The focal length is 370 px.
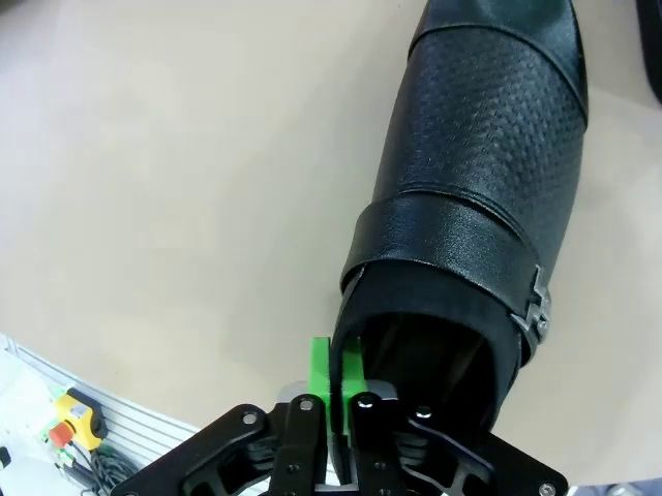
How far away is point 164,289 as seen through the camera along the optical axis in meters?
0.236

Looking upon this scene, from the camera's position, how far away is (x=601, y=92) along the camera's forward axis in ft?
0.469

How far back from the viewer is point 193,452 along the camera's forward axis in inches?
3.25

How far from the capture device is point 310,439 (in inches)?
3.40

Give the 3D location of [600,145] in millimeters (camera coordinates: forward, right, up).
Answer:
(151, 139, 57)

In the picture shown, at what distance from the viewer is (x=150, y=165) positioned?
0.694ft

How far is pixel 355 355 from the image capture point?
12.6 centimetres

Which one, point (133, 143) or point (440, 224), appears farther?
point (133, 143)

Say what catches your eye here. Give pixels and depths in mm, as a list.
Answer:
- shoe (476, 207): 105 mm

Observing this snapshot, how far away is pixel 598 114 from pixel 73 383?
2.496ft

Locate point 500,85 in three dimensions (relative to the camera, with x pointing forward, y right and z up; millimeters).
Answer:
(114, 60, 60)

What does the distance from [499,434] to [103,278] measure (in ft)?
0.990

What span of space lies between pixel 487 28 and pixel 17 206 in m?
0.377

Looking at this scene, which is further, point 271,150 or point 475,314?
point 271,150

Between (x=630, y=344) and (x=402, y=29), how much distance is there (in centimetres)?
22.4

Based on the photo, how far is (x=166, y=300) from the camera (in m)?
0.238

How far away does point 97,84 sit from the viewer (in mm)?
204

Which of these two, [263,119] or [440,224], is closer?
[440,224]
